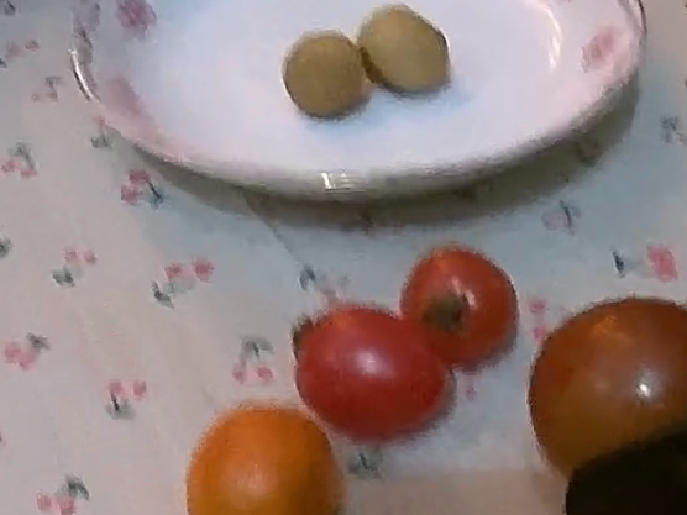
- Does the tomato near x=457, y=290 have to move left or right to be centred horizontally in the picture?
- Left.
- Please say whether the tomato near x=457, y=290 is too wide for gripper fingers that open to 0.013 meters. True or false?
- True.
